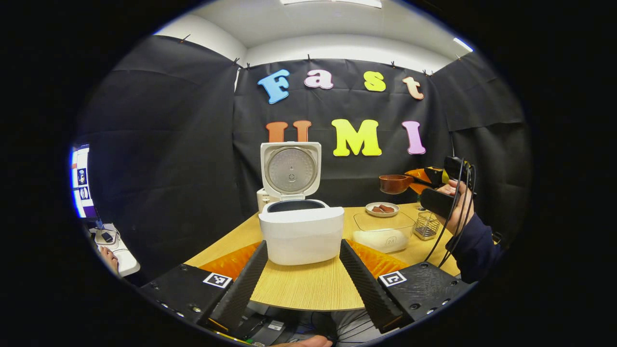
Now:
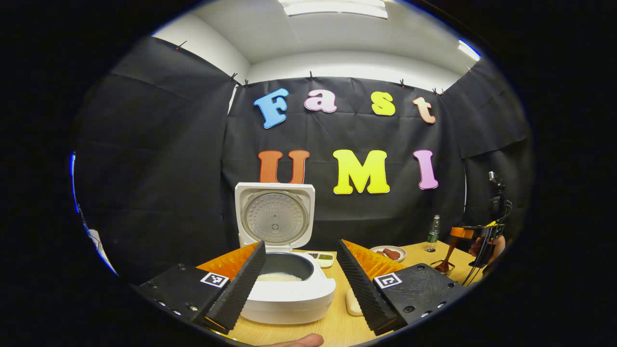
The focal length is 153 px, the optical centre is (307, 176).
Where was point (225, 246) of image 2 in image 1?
[240, 211]
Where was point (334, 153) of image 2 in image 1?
[332, 122]
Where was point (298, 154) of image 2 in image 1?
[301, 124]
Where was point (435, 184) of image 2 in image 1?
[422, 150]
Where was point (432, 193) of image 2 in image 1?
[420, 157]
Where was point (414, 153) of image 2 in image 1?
[403, 123]
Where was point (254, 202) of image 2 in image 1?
[275, 156]
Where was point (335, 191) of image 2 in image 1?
[334, 153]
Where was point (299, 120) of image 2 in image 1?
[300, 95]
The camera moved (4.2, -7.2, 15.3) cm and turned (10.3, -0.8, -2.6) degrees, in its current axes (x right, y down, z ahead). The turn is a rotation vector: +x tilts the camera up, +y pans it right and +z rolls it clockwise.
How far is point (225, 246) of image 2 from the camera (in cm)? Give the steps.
Same point in image 1: (240, 211)
Lens distortion: too large to triangulate
Depth ≈ 85.3 cm
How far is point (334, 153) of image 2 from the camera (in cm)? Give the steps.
Same point in image 1: (332, 122)
Lens distortion: too large to triangulate
Depth ≈ 95.4 cm
